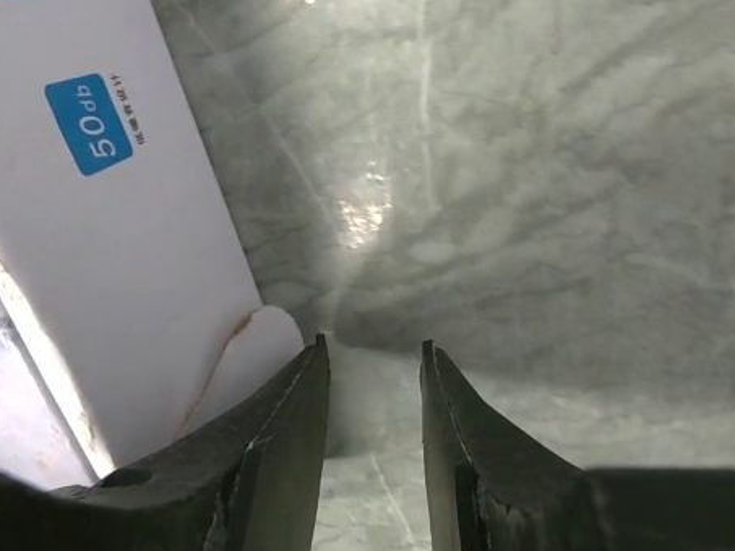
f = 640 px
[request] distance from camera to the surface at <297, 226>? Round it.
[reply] roughly 0.15 m
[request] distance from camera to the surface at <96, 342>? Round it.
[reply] roughly 0.11 m
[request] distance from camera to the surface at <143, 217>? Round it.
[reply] roughly 0.12 m
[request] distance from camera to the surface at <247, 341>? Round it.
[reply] roughly 0.14 m
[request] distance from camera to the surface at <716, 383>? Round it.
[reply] roughly 0.14 m
